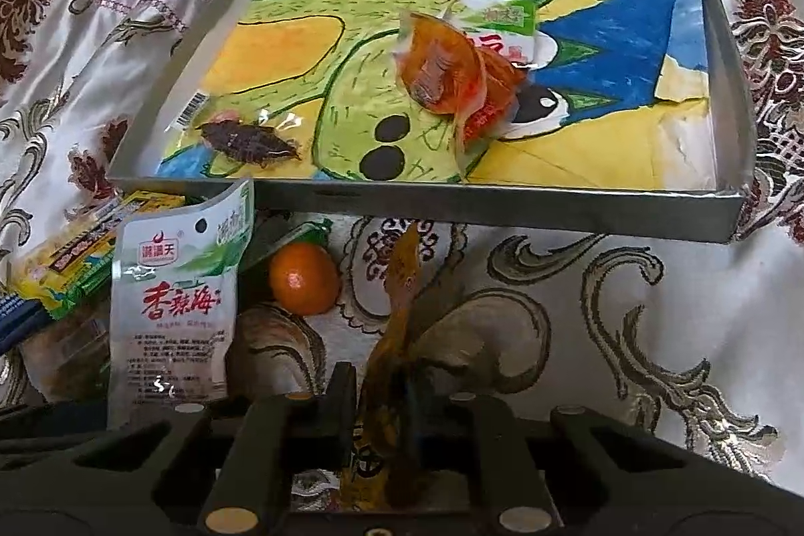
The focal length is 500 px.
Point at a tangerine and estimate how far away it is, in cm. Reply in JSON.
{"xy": [304, 278], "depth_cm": 21.7}
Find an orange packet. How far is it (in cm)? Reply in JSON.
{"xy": [454, 75], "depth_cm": 19.3}
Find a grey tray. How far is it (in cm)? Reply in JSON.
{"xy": [732, 75], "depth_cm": 16.6}
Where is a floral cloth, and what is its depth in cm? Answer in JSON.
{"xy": [708, 363], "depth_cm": 13.0}
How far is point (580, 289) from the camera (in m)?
0.160
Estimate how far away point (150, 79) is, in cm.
36.4
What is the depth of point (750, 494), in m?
0.051
